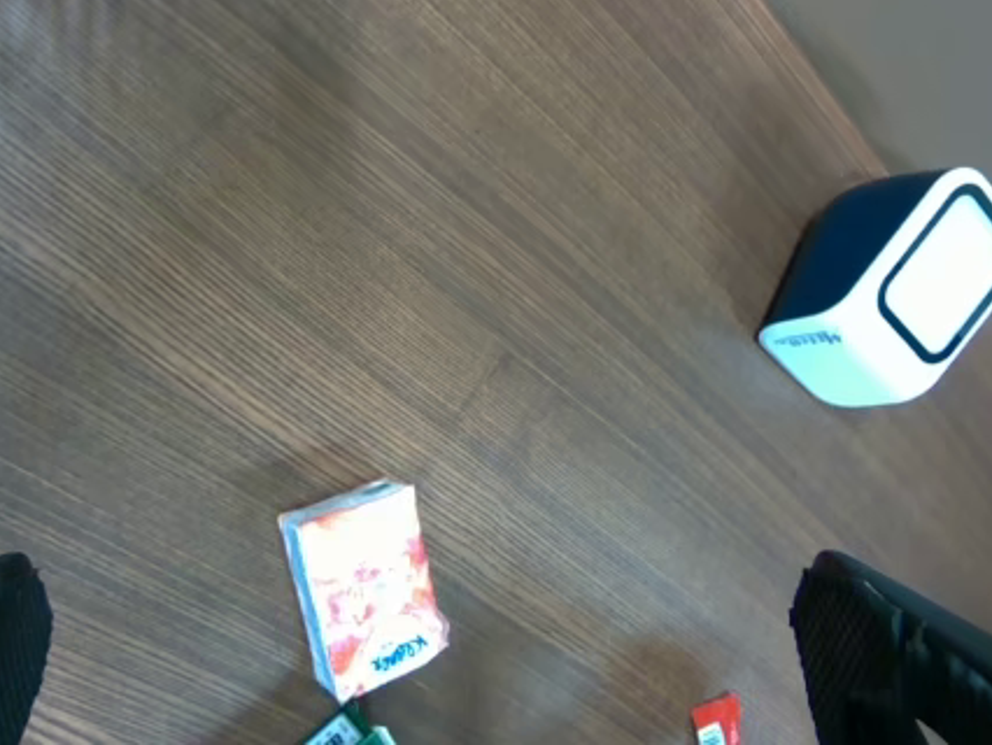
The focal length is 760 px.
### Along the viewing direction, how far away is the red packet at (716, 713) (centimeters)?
Approx. 42 centimeters.

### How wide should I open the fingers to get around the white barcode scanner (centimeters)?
Approx. 10 centimeters.

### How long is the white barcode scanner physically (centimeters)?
Approx. 14 centimeters.

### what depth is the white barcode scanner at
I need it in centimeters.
Approx. 39 centimeters.

